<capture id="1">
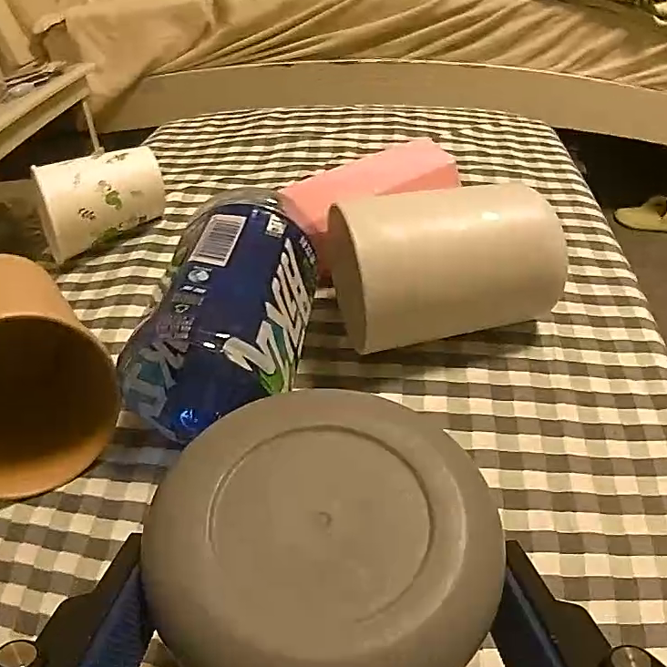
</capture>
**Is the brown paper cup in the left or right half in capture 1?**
Left

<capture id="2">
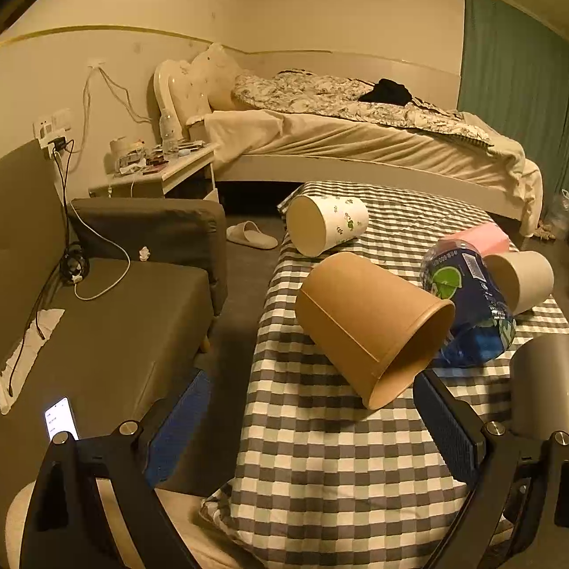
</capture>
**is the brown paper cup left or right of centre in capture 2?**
Right

